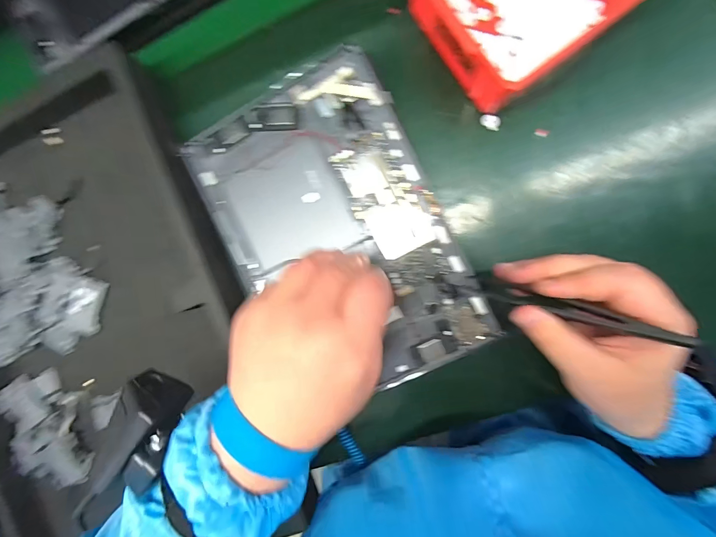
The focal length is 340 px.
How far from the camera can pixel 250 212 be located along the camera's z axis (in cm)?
28.9

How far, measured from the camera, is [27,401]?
32.8cm

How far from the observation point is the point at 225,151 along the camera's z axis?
0.285 meters

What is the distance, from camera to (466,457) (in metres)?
0.228

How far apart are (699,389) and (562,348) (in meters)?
0.102

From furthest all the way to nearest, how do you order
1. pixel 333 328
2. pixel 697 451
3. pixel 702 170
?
1. pixel 702 170
2. pixel 697 451
3. pixel 333 328

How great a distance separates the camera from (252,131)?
0.279 meters

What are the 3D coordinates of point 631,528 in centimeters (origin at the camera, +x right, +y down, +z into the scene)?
(15.2, 14.5, 18.8)

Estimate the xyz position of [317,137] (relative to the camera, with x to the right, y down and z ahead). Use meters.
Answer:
(-0.032, -0.106, 0.273)

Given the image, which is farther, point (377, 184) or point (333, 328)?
point (377, 184)

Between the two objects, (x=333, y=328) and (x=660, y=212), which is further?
(x=660, y=212)

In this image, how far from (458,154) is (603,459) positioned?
24.3cm

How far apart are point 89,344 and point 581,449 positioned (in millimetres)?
424

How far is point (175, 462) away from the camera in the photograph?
0.174 meters

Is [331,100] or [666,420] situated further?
[331,100]

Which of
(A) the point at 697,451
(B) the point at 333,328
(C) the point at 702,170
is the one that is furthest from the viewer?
(C) the point at 702,170

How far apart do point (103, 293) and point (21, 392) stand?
13.3cm

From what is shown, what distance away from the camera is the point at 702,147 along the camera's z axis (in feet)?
0.842

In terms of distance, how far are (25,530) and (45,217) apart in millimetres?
298

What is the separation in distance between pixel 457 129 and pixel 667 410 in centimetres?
24.0

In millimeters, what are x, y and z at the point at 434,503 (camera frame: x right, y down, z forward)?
(47, 144, 207)

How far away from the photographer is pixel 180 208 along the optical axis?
0.904ft

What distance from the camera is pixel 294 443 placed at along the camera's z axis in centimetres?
17.0
